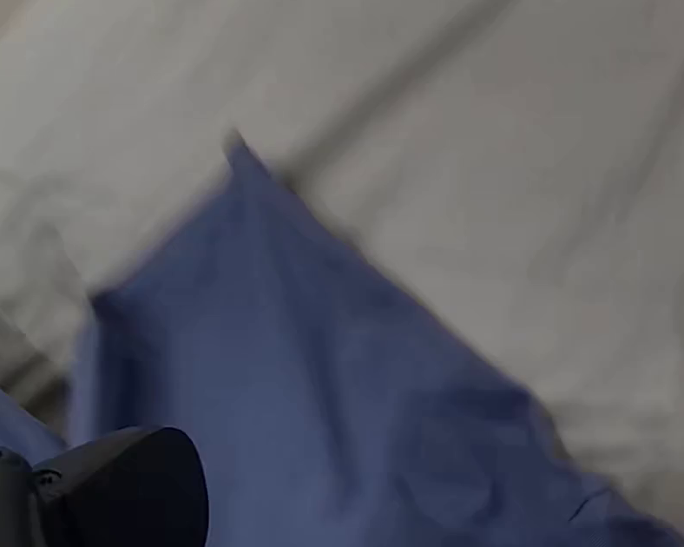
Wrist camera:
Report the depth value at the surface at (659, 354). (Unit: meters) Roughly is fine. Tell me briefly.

Along the camera's viewing axis, the surface at (659, 354) is 0.13 m out.

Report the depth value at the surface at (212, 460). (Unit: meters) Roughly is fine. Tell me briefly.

Along the camera's viewing axis, the surface at (212, 460) is 0.20 m out.

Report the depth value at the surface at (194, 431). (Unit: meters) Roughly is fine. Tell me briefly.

Along the camera's viewing axis, the surface at (194, 431) is 0.21 m out.

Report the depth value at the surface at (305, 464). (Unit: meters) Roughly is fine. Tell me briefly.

Along the camera's viewing axis, the surface at (305, 464) is 0.17 m out.

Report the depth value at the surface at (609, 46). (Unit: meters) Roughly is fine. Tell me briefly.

Along the camera's viewing axis, the surface at (609, 46) is 0.18 m out.

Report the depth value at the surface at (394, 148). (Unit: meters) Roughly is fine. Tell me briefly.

Along the camera's viewing axis, the surface at (394, 148) is 0.21 m out.

